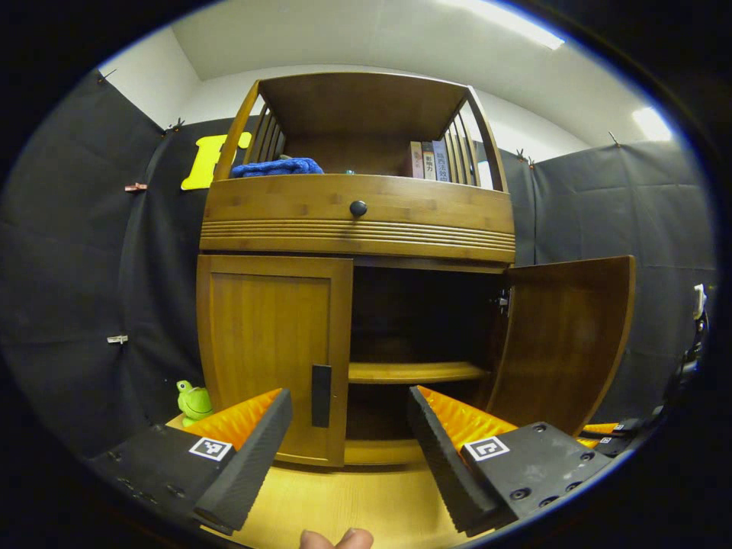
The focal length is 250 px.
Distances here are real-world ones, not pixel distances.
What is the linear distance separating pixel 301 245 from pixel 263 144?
463 millimetres

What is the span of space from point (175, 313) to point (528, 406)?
1.095 m

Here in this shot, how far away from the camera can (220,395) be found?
362 mm

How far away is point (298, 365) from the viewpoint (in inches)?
14.66

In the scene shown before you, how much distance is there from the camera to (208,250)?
36.7cm

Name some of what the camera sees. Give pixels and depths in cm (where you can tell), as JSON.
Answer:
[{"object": "pale wooden tabletop", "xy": [335, 503]}, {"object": "brown wooden double-door shoe cabinet", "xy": [358, 229], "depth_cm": 37.4}]

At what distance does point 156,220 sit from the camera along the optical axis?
69.8cm

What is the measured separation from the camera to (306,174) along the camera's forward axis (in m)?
0.378

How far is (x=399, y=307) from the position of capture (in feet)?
2.403

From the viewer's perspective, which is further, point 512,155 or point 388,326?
point 512,155

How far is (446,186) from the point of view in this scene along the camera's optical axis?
0.377 m

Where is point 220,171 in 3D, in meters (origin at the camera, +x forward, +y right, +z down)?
(0.390, -0.290, -0.242)

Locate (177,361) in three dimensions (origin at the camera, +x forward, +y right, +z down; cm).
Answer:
(72.6, -77.5, 40.9)

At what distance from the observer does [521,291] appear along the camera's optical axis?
323 millimetres

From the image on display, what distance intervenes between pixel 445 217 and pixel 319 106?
1.955 ft

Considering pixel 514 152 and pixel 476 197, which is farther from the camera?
pixel 514 152

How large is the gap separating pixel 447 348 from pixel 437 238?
0.330 meters

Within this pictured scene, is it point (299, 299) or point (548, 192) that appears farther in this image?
point (548, 192)
